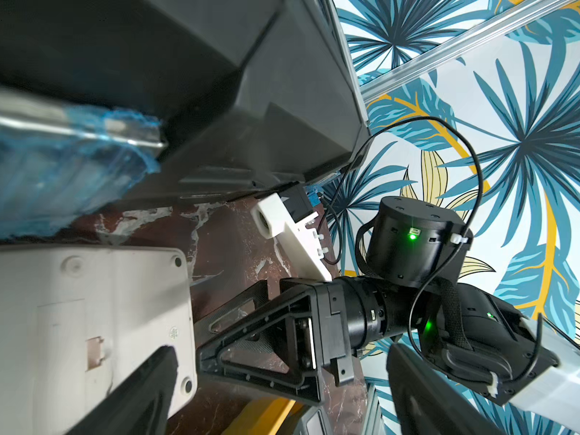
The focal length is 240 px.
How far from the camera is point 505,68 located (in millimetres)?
576

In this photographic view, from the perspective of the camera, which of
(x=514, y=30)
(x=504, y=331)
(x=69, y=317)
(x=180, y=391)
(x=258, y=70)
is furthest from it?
(x=514, y=30)

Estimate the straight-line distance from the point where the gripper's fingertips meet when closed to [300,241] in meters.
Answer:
0.114

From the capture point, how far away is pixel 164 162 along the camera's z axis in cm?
8.6

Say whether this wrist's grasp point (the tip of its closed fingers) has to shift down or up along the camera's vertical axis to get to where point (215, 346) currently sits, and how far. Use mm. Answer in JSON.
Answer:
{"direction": "down", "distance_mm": 25}

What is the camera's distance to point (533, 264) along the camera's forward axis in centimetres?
54.1

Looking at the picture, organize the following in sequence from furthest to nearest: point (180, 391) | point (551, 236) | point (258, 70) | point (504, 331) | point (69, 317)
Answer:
point (551, 236) > point (504, 331) > point (180, 391) > point (69, 317) > point (258, 70)

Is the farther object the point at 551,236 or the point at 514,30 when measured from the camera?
the point at 514,30

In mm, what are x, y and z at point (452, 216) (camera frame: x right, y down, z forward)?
(134, -1, 207)

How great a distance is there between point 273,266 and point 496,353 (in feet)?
0.859

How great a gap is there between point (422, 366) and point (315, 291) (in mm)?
85

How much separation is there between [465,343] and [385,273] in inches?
2.96

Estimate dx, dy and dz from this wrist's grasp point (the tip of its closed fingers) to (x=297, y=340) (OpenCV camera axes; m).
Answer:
(0.008, 0.025, 0.064)

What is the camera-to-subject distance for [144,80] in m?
0.059

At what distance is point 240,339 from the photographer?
15.2 cm

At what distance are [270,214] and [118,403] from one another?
15.0cm

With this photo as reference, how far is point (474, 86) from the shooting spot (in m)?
0.600

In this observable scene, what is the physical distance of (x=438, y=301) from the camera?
0.701 ft

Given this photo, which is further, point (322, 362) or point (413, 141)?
point (413, 141)

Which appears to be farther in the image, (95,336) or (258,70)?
(95,336)

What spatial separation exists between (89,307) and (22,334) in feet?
0.091

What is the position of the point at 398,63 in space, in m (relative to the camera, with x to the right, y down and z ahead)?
(0.279, -0.373, 0.639)

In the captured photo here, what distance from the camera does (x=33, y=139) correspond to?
0.174 ft

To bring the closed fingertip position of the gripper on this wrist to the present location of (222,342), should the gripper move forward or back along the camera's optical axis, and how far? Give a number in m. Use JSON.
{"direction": "forward", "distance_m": 0.054}

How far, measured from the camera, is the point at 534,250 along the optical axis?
1.774 ft

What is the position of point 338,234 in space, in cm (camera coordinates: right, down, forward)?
(14.3, 4.8, 73.6)

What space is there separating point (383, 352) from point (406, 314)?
539 millimetres
